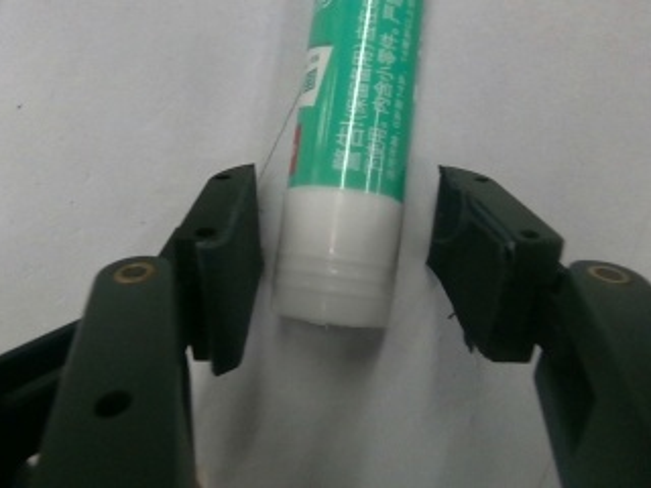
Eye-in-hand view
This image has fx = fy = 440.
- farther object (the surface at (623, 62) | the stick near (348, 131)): The surface at (623, 62)
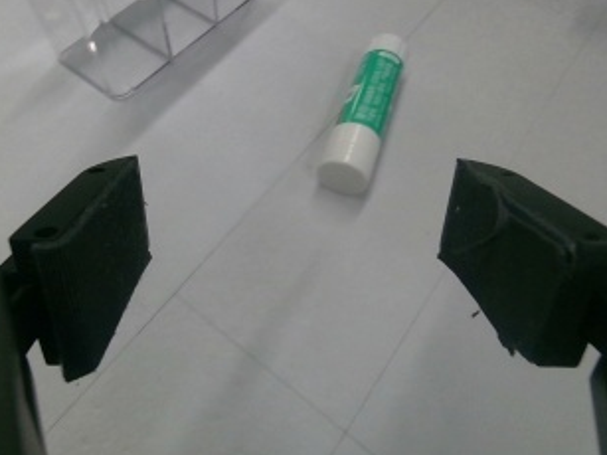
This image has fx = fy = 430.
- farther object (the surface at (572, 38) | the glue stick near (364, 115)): The surface at (572, 38)
